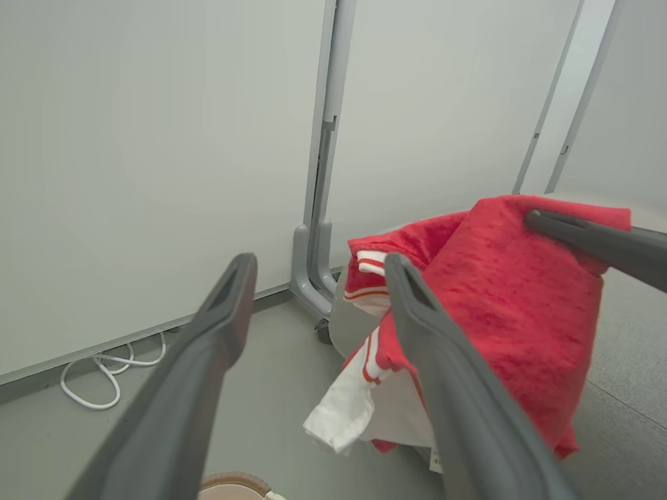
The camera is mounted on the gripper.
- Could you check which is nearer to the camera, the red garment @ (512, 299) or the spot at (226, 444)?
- The red garment @ (512, 299)
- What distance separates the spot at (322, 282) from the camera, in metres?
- Around 0.93 metres
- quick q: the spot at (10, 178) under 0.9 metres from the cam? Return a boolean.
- True
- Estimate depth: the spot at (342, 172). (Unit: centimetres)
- Around 84 centimetres
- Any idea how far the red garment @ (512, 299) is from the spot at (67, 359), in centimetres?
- Around 74 centimetres
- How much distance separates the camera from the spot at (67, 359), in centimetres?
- Around 60 centimetres
